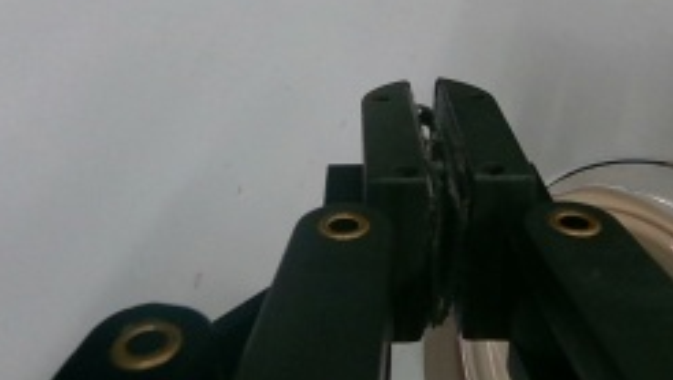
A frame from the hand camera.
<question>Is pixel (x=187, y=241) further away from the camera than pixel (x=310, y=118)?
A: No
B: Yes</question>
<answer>A</answer>
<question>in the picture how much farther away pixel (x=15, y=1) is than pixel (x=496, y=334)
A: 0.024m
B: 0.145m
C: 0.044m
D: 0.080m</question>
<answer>B</answer>
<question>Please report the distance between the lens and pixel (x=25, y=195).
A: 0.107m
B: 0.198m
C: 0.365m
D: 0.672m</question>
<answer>B</answer>
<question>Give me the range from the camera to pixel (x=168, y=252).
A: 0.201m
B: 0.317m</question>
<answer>A</answer>
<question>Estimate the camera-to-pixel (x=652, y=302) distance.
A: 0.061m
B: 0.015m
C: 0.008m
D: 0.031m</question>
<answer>A</answer>
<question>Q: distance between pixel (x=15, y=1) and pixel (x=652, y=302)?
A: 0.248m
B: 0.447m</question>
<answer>A</answer>
